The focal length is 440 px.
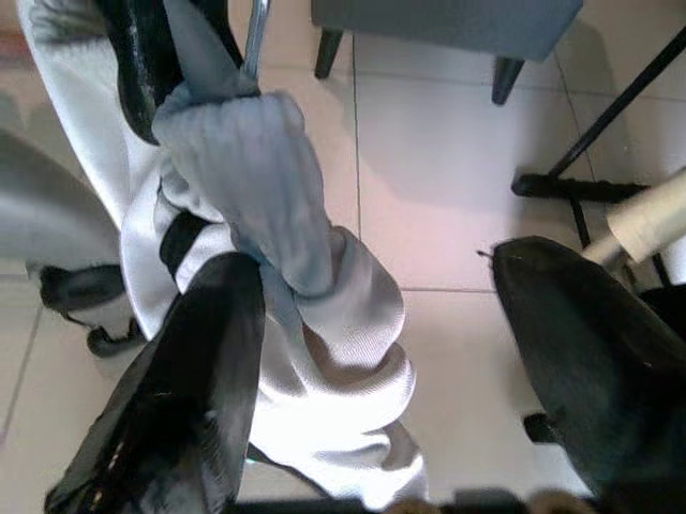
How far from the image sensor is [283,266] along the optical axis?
9.3 cm

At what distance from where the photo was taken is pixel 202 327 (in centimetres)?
6.8

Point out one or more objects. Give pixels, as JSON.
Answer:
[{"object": "collar", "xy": [257, 171]}]

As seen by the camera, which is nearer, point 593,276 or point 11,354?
point 593,276

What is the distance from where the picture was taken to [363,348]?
4.65 inches

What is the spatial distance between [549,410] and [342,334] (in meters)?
0.050

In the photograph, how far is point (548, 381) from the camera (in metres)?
0.083

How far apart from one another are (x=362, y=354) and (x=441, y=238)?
0.775 m

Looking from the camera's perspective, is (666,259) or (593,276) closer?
(593,276)

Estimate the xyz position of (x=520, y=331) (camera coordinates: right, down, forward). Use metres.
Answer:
(0.038, 0.017, 0.094)

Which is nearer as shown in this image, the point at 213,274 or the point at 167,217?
the point at 213,274

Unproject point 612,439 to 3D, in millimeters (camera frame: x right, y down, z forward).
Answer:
(42, 29, 67)

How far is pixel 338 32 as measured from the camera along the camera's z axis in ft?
2.908

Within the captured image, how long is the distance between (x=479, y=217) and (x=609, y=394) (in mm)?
860

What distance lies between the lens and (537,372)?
0.088 metres

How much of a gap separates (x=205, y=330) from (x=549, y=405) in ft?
0.217

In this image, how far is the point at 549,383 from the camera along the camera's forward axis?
0.270 ft

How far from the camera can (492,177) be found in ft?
3.002
